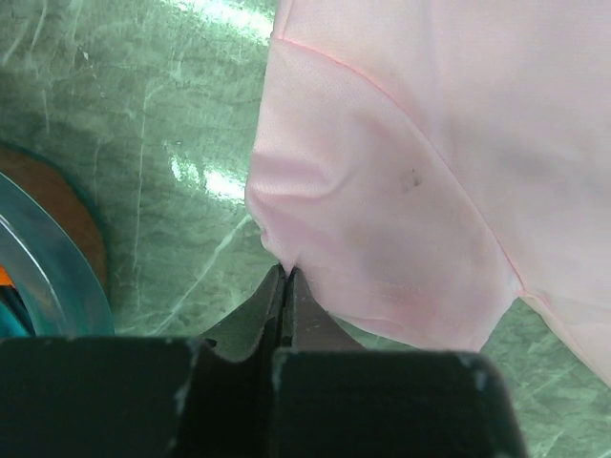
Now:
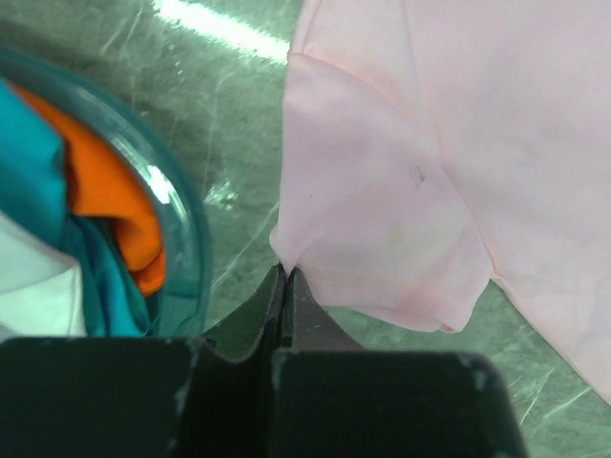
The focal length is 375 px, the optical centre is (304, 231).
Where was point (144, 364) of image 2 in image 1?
on the gripper
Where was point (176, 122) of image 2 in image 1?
[99, 145]
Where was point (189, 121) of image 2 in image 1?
[114, 144]
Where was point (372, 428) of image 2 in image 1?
on the gripper
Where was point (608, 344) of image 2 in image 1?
out of view
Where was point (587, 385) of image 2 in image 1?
out of view
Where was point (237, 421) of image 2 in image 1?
on the gripper
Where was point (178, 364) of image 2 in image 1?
on the gripper
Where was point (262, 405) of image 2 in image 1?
on the gripper
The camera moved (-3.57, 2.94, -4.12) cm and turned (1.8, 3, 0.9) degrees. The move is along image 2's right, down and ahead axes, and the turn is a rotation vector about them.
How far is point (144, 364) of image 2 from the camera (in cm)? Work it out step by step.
Match in image 1: it moves with the camera, so can't triangulate
Depth by eye ≈ 3.3 cm
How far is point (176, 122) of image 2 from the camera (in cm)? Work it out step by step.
Match in image 1: (99, 145)
Lens distortion: small
With the camera's turn undone = (99, 145) rotated by (-1.8, -3, -0.9) degrees = (73, 158)
Shift in x = 73 − 176 = -103 px
Pixels from centre = 73 − 304 = -231 px
Depth = (focal length × move right − pixels from centre × move ahead) / shift = (375 × (-3.57) − (-231) × (-4.12)) / (-103) = (-1338.75 − 951.72) / (-103) = -2290.47 / (-103) = 22.2 cm
